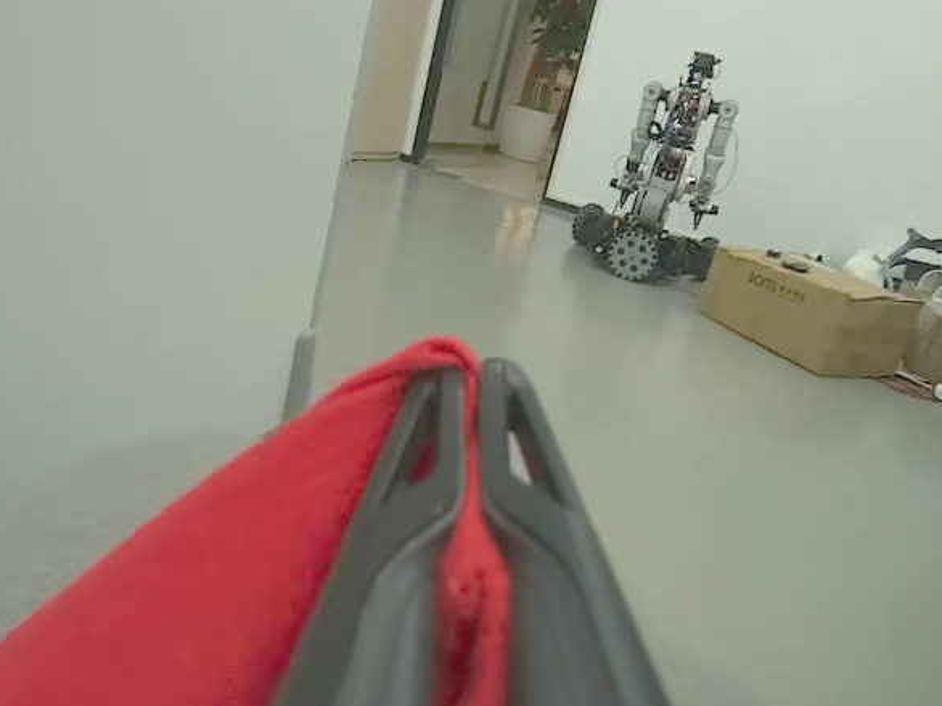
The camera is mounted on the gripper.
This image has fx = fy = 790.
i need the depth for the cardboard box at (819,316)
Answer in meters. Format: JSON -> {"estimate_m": 2.377}
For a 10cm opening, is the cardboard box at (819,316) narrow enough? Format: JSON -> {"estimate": false}
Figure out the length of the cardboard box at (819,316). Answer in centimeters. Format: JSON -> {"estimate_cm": 64.8}
